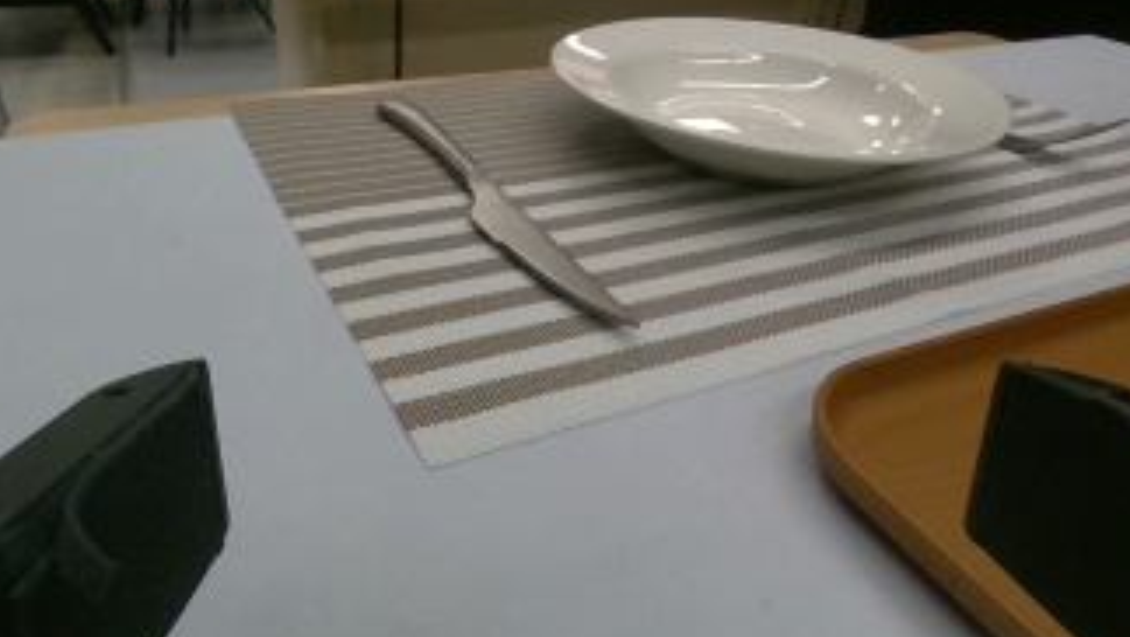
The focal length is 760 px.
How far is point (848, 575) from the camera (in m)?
0.173
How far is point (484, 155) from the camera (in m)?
0.360
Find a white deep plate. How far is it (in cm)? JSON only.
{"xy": [788, 103], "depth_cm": 41.7}
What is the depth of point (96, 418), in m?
0.073
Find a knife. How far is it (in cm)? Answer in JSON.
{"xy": [502, 222], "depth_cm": 29.8}
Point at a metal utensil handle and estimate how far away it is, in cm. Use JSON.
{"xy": [397, 113], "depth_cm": 38.8}
